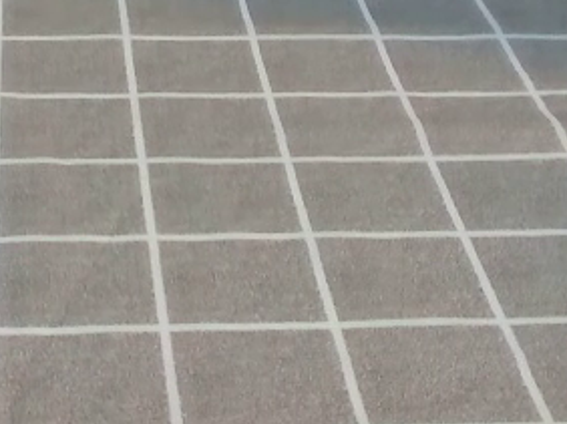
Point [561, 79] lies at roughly 474 mm from the camera.
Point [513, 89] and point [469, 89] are 17 mm apart.
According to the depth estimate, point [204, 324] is 345 mm from the camera.
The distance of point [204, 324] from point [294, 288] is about 32 mm.
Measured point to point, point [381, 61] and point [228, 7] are 68 mm apart.
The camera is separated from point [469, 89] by 462 mm.
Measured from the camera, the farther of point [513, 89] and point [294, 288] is point [513, 89].
